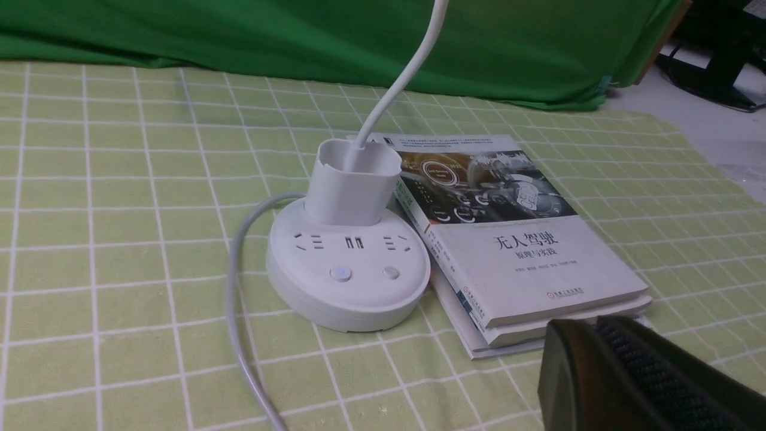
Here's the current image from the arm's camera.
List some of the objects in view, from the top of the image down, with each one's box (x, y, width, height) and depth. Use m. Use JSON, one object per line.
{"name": "green cloth", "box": [0, 0, 679, 110], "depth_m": 0.799}
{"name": "white desk lamp", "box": [226, 0, 222, 431], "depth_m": 0.416}
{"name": "black monitor stand", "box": [656, 8, 108, 103], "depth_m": 1.164}
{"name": "green cloth", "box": [0, 62, 766, 369], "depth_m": 0.444}
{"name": "book", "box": [370, 133, 278, 211], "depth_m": 0.484}
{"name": "book", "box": [431, 261, 222, 99], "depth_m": 0.427}

